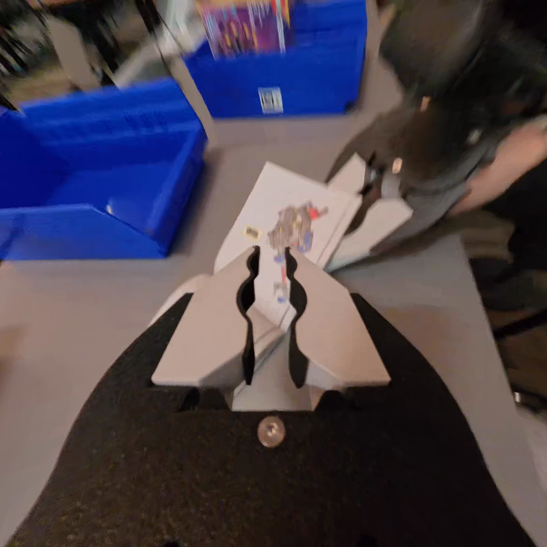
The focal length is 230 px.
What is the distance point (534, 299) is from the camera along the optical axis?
2.795 ft

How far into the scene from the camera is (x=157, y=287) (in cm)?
26.2

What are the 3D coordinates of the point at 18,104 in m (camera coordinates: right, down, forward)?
(-3.082, -2.051, 2.779)

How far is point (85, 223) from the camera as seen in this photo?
8.27 inches

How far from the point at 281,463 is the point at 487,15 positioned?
136 millimetres

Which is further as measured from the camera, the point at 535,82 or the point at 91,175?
the point at 91,175

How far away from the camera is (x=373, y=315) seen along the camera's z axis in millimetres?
85

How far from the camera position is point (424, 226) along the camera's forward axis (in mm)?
161

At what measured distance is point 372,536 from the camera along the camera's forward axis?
0.037 meters

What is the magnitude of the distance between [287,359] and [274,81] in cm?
43.3

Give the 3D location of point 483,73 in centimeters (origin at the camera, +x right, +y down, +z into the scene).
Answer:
(8.6, -8.2, 9.4)

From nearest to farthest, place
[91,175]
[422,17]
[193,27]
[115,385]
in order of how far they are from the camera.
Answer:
[115,385] → [422,17] → [91,175] → [193,27]

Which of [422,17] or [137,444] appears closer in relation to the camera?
[137,444]

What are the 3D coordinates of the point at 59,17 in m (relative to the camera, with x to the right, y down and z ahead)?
(-1.947, -2.328, 2.085)

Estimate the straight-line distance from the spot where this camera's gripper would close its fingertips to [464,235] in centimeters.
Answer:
122.7

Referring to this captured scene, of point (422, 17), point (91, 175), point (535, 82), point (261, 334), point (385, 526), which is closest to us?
point (385, 526)

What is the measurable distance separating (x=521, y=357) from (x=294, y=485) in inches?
45.44

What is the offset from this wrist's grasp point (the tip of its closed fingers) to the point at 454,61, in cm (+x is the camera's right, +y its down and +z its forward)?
(6.3, -5.9, -7.3)

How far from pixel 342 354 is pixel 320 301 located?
2.5 centimetres

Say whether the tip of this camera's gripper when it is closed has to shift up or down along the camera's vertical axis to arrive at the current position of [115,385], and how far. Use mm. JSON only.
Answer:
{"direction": "down", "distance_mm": 45}

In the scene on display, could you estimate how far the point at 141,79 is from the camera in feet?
2.096

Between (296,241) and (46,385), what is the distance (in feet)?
0.934

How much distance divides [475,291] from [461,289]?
1.0 centimetres

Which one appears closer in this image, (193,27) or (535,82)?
(535,82)

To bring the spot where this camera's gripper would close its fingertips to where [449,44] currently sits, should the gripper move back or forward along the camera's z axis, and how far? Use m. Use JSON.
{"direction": "back", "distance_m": 0.074}

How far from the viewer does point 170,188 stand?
26.2cm

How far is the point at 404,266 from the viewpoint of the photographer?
22.3cm
